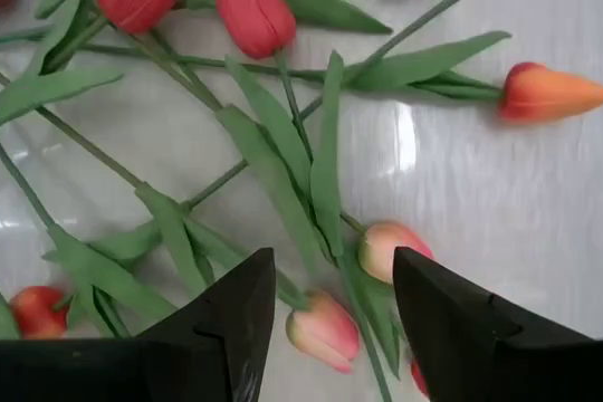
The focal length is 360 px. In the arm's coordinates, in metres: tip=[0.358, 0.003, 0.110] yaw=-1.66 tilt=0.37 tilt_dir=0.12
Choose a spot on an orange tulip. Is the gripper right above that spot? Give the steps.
Orange tulip: at (549, 95)
Spot straight below the gripper: (334, 236)
Gap right in the image: about 0.108 m
Gap up in the image: about 0.072 m
Image right, in the arm's axes = (cos(yaw), sin(yaw)) = (cos(-1.66), sin(-1.66)) = (-0.089, -0.996)
Image up, in the arm's axes = (-sin(yaw), cos(yaw)) = (0.996, -0.089)
Move = gap right * image right + gap up * image up = 0.108 * (-0.089, -0.996) + 0.072 * (0.996, -0.089) = (0.062, -0.114) m
New position = tip + move = (0.358, 0.003) + (0.062, -0.114) = (0.420, -0.111) m
Distance to move = sqrt(0.062^2 + (-0.114)^2) = 0.130 m
Lined up (within 0.02 m)? 0.130 >= 0.02, so no
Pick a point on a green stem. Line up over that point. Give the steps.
Green stem: at (279, 57)
Spot straight below the gripper: (334, 236)
Gap right in the image: about -0.030 m
Gap up in the image: about 0.101 m
Image right, in the arm's axes = (cos(yaw), sin(yaw)) = (cos(-1.66), sin(-1.66)) = (-0.089, -0.996)
Image up, in the arm's axes = (-sin(yaw), cos(yaw)) = (0.996, -0.089)
Move = gap right * image right + gap up * image up = -0.030 * (-0.089, -0.996) + 0.101 * (0.996, -0.089) = (0.103, 0.021) m
New position = tip + move = (0.358, 0.003) + (0.103, 0.021) = (0.461, 0.024) m
Distance to move = sqrt(0.103^2 + 0.021^2) = 0.105 m
Lined up to begin with (within 0.02 m)? 0.105 >= 0.02, so no
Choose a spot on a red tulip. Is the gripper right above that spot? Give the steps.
Red tulip: at (259, 21)
Spot straight below the gripper: (334, 236)
Gap right in the image: about -0.038 m
Gap up in the image: about 0.111 m
Image right, in the arm's axes = (cos(yaw), sin(yaw)) = (cos(-1.66), sin(-1.66)) = (-0.089, -0.996)
Image up, in the arm's axes = (-sin(yaw), cos(yaw)) = (0.996, -0.089)
Move = gap right * image right + gap up * image up = -0.038 * (-0.089, -0.996) + 0.111 * (0.996, -0.089) = (0.114, 0.028) m
New position = tip + move = (0.358, 0.003) + (0.114, 0.028) = (0.472, 0.031) m
Distance to move = sqrt(0.114^2 + 0.028^2) = 0.117 m
Lined up (within 0.02 m)? 0.117 >= 0.02, so no
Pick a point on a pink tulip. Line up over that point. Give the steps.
Pink tulip: at (322, 331)
Spot straight below the gripper: (334, 236)
Gap right in the image: about -0.006 m
Gap up in the image: about -0.052 m
Image right, in the arm's axes = (cos(yaw), sin(yaw)) = (cos(-1.66), sin(-1.66)) = (-0.089, -0.996)
Image up, in the arm's axes = (-sin(yaw), cos(yaw)) = (0.996, -0.089)
Move = gap right * image right + gap up * image up = -0.006 * (-0.089, -0.996) + (-0.052) * (0.996, -0.089) = (-0.051, 0.011) m
New position = tip + move = (0.358, 0.003) + (-0.051, 0.011) = (0.307, 0.014) m
Distance to move = sqrt((-0.051)^2 + 0.011^2) = 0.052 m
Lined up to begin with (within 0.02 m)? 0.052 >= 0.02, so no
